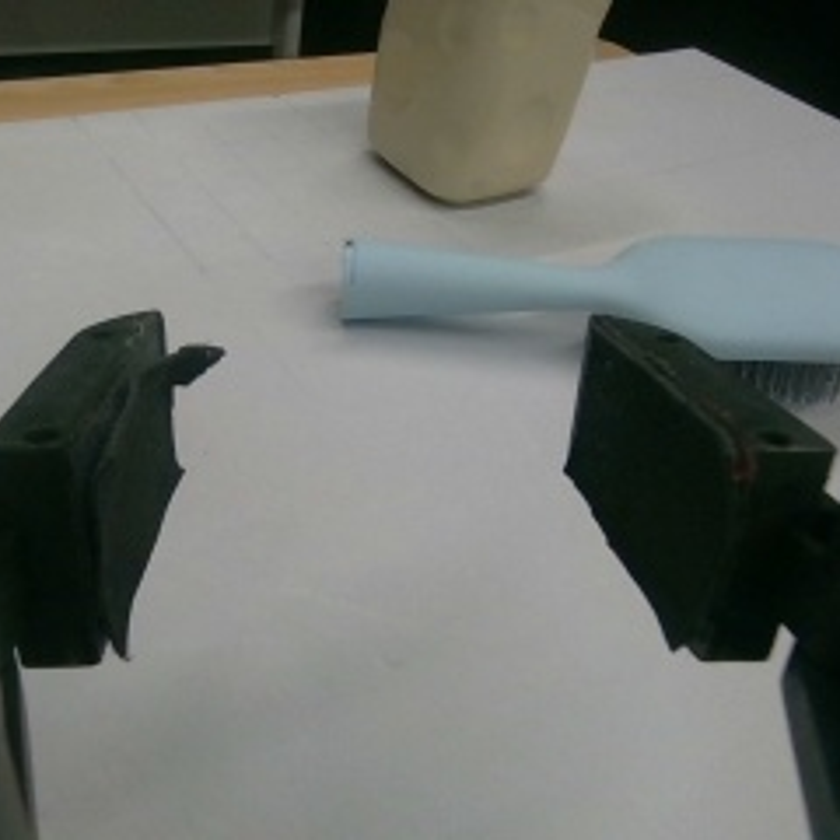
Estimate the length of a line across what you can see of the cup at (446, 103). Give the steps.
Physical size ≈ 9.7 cm
Edge pixels: (372, 103), (575, 103)
Size in the image = 575 - 372 = 203 px
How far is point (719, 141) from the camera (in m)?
0.499
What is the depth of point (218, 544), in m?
0.213
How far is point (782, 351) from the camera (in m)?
0.270
